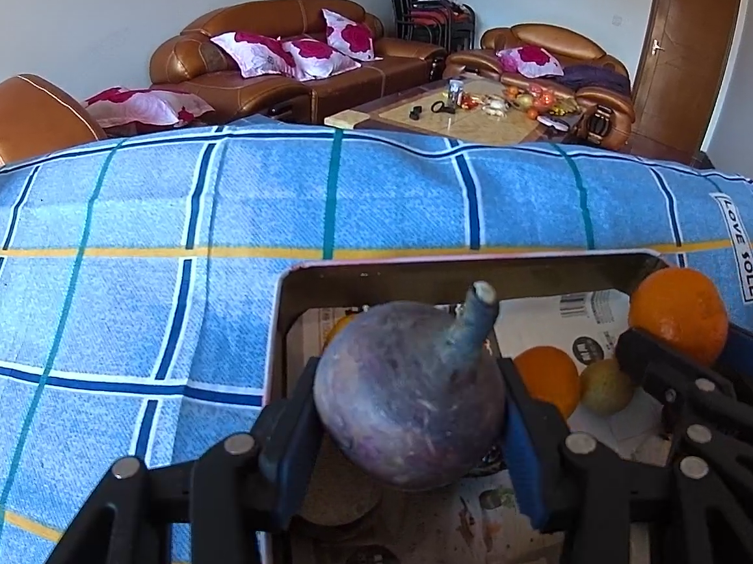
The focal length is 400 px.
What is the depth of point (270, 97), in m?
1.652
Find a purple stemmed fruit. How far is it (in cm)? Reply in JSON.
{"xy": [408, 386], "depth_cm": 8.1}
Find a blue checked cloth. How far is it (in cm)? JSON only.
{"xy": [105, 322], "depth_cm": 16.4}
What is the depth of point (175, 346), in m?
0.167
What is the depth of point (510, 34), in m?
3.119
